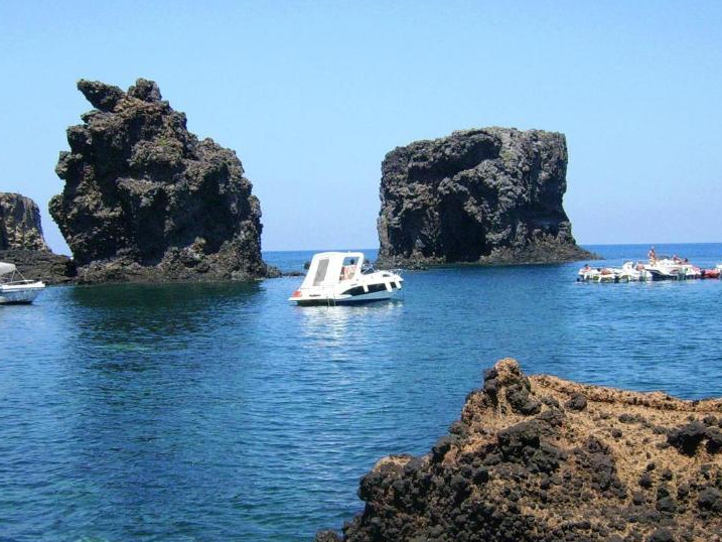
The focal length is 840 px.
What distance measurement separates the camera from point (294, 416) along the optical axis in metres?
24.0

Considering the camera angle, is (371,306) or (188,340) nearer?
(188,340)

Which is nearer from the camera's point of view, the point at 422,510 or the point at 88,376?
the point at 422,510

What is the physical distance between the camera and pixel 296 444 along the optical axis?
800 inches

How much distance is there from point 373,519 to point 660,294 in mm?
66263

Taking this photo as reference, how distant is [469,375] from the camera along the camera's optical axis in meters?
29.6

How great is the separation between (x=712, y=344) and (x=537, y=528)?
31.6 m

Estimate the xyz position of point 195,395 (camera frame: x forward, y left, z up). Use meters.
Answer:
(27.65, 5.47, -4.13)

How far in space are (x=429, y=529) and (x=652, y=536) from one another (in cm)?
274

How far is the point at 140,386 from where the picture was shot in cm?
2965

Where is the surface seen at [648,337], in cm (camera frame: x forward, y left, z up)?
(4062, -1401, -327)

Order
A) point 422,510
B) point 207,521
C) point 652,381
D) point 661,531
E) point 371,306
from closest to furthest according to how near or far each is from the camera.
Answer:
1. point 661,531
2. point 422,510
3. point 207,521
4. point 652,381
5. point 371,306

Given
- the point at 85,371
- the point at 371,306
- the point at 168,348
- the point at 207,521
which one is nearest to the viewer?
the point at 207,521

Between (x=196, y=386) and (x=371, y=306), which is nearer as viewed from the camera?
(x=196, y=386)

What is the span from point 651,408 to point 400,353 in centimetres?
2685

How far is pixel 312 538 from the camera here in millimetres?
13775

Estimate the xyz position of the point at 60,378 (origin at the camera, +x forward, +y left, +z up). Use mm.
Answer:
(32336, 11613, -4161)

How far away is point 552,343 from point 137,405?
20.7 metres

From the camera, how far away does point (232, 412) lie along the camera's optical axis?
24.7 m

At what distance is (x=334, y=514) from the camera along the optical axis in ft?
48.4

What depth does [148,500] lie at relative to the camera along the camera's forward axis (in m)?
16.1

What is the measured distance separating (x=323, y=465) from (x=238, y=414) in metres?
6.90

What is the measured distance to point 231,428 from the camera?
22.5 meters
